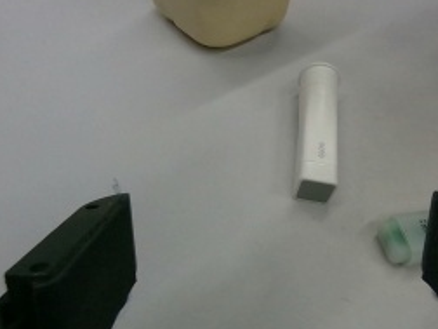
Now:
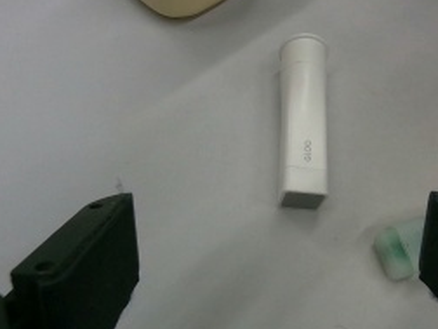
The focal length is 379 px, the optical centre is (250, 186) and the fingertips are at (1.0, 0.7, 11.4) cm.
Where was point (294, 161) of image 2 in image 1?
[309, 156]
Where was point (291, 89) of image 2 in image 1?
[308, 103]
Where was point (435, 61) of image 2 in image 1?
[430, 97]
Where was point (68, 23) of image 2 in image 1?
[120, 46]
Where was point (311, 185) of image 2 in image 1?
[324, 176]
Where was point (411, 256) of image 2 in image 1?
[409, 242]
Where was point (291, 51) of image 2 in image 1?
[309, 75]
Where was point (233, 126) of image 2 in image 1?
[256, 133]
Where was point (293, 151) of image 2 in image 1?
[308, 149]
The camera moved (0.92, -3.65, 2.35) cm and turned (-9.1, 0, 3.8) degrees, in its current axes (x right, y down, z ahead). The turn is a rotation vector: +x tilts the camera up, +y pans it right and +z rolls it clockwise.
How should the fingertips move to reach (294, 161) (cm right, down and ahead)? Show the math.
Match in image 1: (309, 156)
Lens distortion: small
With the camera's turn undone = (309, 156) rotated by (9.1, 0, -3.8) degrees = (306, 90)
Disparity in y = 90 - 161 = -71 px
Pixels from centre = 90 - 186 = -96 px
Depth = (focal length × move down - pixels from centre × move ahead) / disparity = (379 × (-3.65) - (-96) × 2.35) / (-71) = (-1383.35 - (-225.6)) / (-71) = -1157.75 / (-71) = 16.3 cm
Right of the camera = (x - centre x) × depth / focal length = (294 - 250) × 16.3 / 379 = 1.9 cm
Down from the camera = (y - centre y) × depth / focal length = (161 - 186) × 16.3 / 379 = -1.1 cm
Offset = (right, down, depth) - fingertips = (1.9, -1.1, 16.3) - (1.0, 0.7, 11.4) = (0.9, -1.8, 4.9) cm
Between the fingers? no
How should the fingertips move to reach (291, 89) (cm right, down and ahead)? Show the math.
Match in image 1: (308, 103)
Lens distortion: small
With the camera's turn undone = (308, 103) rotated by (9.1, 0, -3.8) degrees = (303, 33)
Disparity in y = 33 - 89 = -56 px
Pixels from centre = 33 - 186 = -153 px
Depth = (focal length × move down - pixels from centre × move ahead) / disparity = (379 × (-3.65) - (-153) × 2.35) / (-56) = (-1383.35 - (-359.55)) / (-56) = -1023.8 / (-56) = 18.3 cm
Right of the camera = (x - centre x) × depth / focal length = (291 - 250) × 18.3 / 379 = 2.0 cm
Down from the camera = (y - centre y) × depth / focal length = (89 - 186) × 18.3 / 379 = -4.7 cm
Offset = (right, down, depth) - fingertips = (2.0, -4.7, 18.3) - (1.0, 0.7, 11.4) = (1.0, -5.4, 6.9) cm
Between the fingers? no
